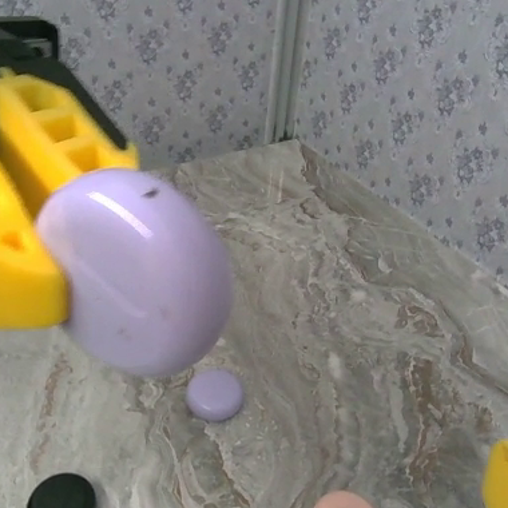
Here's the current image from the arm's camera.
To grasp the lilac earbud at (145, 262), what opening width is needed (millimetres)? 35
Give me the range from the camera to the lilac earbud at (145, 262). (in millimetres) 102
